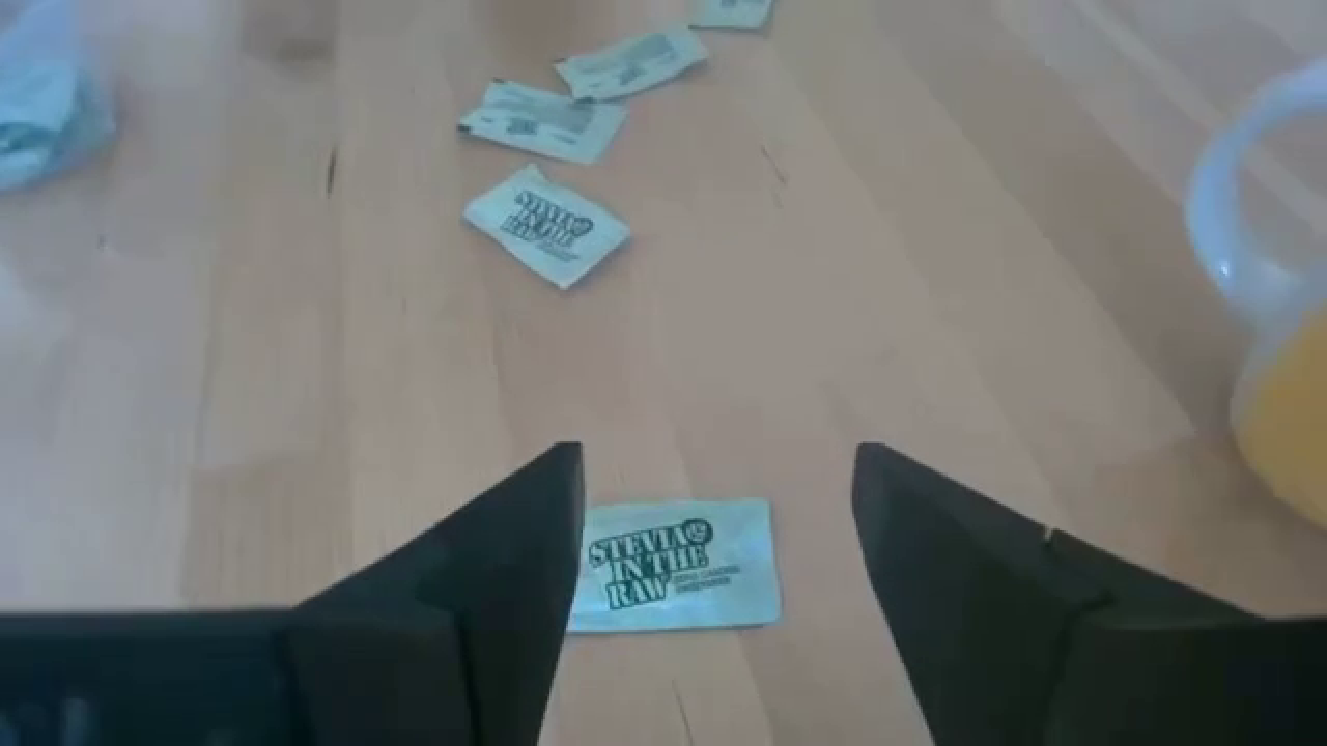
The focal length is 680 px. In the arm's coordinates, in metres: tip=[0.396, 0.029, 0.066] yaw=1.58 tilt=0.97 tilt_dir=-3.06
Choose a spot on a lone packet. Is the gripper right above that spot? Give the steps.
Lone packet: pixel (679, 564)
Spot straight below the gripper: (736, 612)
Error right in the picture ≈ -0.015 m
Error up in the picture ≈ 0.012 m
Picture right, in the arm's axes = (cos(yaw), sin(yaw)) = (cos(1.58), sin(1.58)) = (-0.009, 1.000)
Picture up, in the arm's axes = (-sin(yaw), cos(yaw)) = (-1.000, -0.009)
Move = error right * picture right + error up * picture up = -0.015 * (-0.009, 1.000) + 0.012 * (-1.000, -0.009) = (-0.012, -0.015) m
Target = tip + move = (0.396, 0.029) + (-0.012, -0.015) = (0.384, 0.014) m
Length of the move = sqrt((-0.012)^2 + (-0.015)^2) = 0.019 m
Lined up (within 0.02 m)? 0.019 < 0.02, so yes
